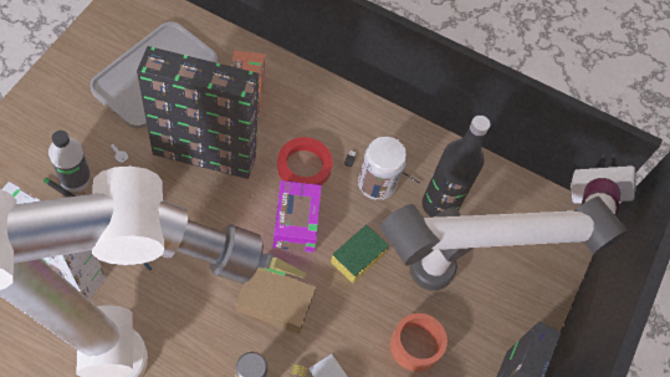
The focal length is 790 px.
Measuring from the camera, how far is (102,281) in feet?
4.752

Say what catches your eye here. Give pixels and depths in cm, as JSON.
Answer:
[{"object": "box", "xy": [297, 217], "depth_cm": 149.5}, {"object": "bottle", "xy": [68, 162], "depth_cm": 143.9}]

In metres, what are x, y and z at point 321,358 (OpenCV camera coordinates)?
(-0.026, 0.312, 1.432)

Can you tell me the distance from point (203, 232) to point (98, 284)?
488 millimetres

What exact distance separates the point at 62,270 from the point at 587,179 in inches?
37.04

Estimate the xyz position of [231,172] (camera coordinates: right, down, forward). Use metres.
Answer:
(-0.210, -0.032, 1.580)

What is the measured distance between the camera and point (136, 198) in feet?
3.233

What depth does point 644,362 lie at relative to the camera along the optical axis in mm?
2429

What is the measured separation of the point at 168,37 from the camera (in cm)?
173.2

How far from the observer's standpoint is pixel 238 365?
127.4cm

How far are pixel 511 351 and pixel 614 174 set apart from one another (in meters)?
0.366

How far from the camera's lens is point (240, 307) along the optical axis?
4.703ft

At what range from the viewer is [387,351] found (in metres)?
1.453

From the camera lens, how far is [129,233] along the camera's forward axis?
37.77 inches
